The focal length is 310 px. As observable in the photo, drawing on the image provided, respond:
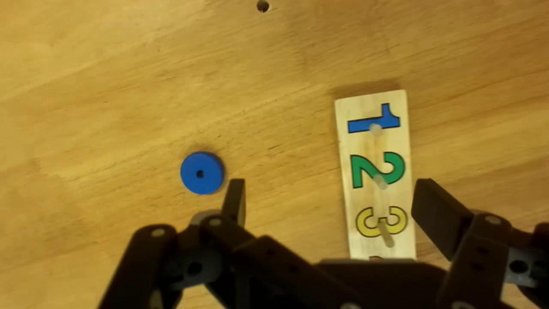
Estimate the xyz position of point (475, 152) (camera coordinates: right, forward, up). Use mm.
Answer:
(157, 247, 3)

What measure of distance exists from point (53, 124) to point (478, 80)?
0.354m

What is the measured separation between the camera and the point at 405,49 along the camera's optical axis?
236mm

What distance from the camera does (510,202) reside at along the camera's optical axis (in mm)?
252

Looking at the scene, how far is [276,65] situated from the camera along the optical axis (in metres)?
0.249

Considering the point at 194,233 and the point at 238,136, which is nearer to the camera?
the point at 194,233

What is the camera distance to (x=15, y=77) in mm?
276

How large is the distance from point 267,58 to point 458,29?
141 millimetres

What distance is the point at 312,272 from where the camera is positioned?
3.23 inches

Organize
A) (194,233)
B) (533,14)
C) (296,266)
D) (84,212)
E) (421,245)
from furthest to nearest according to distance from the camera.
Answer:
1. (84,212)
2. (421,245)
3. (533,14)
4. (194,233)
5. (296,266)

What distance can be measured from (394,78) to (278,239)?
0.543ft

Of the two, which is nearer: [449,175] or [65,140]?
[449,175]

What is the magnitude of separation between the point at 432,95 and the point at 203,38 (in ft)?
0.603

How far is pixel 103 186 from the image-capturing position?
29.0 centimetres

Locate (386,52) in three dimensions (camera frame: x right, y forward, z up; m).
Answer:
(0.084, 0.238, 0.078)

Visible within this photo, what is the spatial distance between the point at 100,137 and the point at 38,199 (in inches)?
3.69

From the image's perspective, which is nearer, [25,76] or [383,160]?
[383,160]

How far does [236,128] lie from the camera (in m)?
0.264

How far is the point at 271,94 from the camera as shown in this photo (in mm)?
255

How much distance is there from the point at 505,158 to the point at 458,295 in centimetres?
22.3

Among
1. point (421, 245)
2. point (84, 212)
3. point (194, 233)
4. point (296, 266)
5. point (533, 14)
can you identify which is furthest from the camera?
point (84, 212)

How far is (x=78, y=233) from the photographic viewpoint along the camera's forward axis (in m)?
0.304

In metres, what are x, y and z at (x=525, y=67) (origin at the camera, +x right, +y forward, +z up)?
(0.182, 0.230, 0.064)
